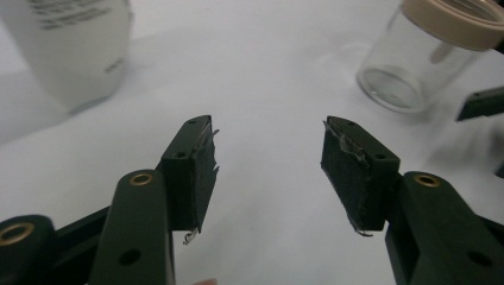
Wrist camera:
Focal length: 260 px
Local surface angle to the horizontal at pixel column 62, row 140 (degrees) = 0
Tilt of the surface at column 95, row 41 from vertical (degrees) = 6
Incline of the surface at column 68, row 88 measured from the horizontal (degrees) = 87
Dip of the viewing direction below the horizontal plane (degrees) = 51
